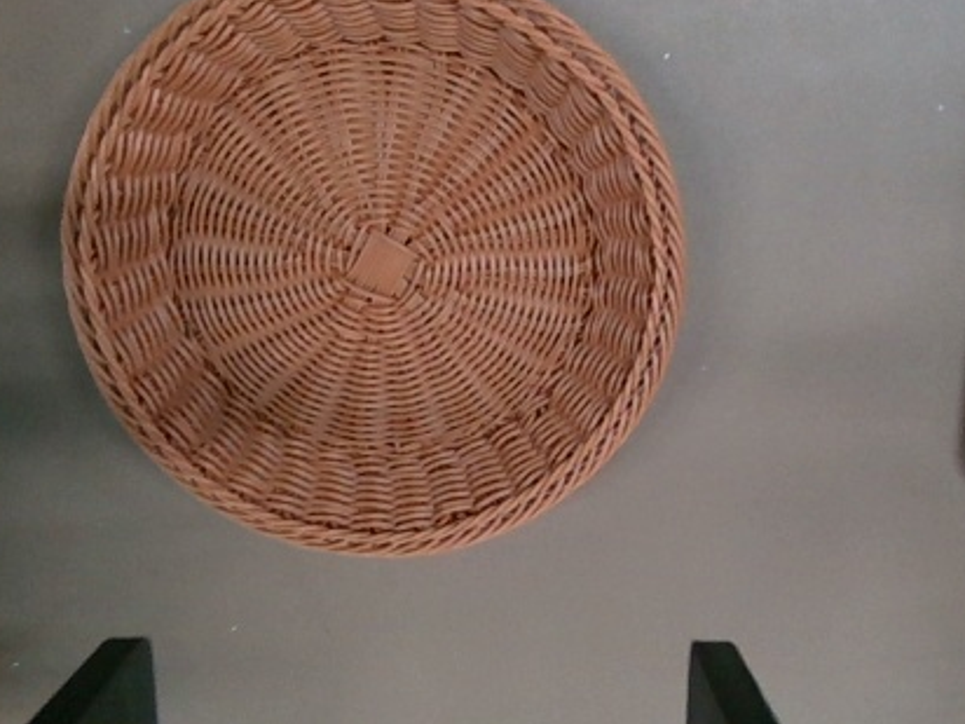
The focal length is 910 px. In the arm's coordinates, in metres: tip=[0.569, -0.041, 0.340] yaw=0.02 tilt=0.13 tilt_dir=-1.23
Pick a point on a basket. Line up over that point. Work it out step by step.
Basket: pixel (373, 216)
Spot straight below the gripper: (442, 288)
Offset right in the picture ≈ -0.034 m
Offset up in the picture ≈ 0.038 m
Picture right, in the arm's axes = (cos(yaw), sin(yaw)) = (cos(0.02), sin(0.02)) = (1.000, 0.020)
Picture up, in the arm's axes = (-sin(yaw), cos(yaw)) = (-0.020, 1.000)
Move = offset right * picture right + offset up * picture up = -0.034 * (1.000, 0.020) + 0.038 * (-0.020, 1.000) = (-0.035, 0.037) m
Target = tip + move = (0.569, -0.041) + (-0.035, 0.037) = (0.534, -0.004) m
Distance to move = sqrt((-0.035)^2 + 0.037^2) = 0.051 m
Already lined up (within 0.02 m)? 0.051 >= 0.02, so no
